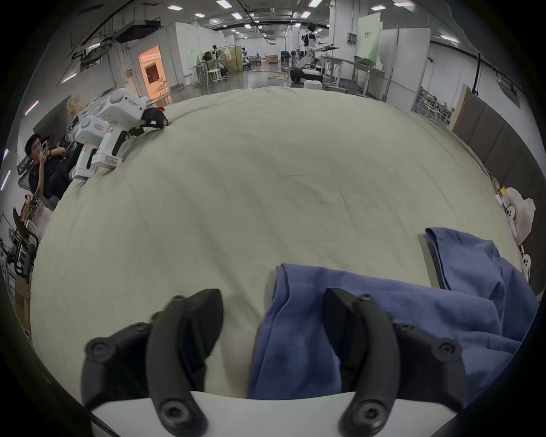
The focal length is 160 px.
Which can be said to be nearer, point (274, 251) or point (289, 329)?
point (289, 329)

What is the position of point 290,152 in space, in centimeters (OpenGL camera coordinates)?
(2.6, 10.2, -23.1)

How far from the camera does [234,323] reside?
106 millimetres

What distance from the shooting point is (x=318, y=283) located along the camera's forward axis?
11.8 cm

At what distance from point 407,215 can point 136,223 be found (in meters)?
0.351

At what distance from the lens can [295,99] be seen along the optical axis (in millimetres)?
411

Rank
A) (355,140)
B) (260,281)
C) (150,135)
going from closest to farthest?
1. (260,281)
2. (355,140)
3. (150,135)

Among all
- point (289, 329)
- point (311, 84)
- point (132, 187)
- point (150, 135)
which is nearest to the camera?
point (289, 329)

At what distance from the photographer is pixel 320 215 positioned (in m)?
0.163

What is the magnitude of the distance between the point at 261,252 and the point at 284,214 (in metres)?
0.047

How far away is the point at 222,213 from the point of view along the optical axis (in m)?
0.166

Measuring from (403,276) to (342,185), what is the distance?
0.128 metres

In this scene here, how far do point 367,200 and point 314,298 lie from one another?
132mm

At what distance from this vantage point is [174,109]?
0.447m

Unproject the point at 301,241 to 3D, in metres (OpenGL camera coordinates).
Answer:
(0.026, -0.021, -0.146)

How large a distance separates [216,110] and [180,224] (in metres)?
0.390

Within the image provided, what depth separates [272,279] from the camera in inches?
4.98

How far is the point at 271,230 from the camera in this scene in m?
0.153

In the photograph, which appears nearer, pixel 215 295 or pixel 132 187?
pixel 215 295

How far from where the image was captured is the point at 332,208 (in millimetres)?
168

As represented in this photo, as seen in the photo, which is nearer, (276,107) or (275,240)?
(275,240)

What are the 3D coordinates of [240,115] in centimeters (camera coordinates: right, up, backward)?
(-7.8, 24.8, -33.3)

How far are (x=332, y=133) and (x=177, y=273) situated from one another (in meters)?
0.333
